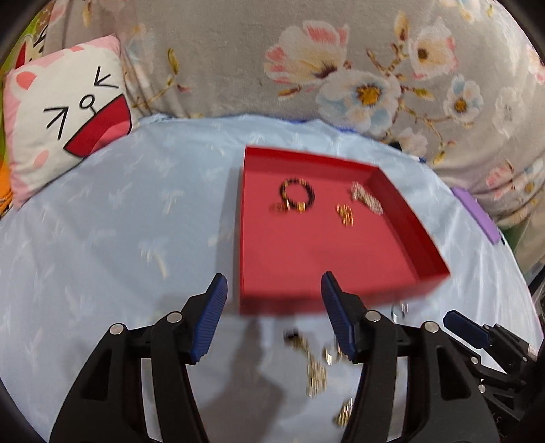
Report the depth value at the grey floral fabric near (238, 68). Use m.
0.381 m.
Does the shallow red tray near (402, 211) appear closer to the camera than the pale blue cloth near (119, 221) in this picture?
No.
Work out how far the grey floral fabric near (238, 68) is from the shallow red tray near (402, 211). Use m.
0.446 m.
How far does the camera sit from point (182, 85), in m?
0.401 m.
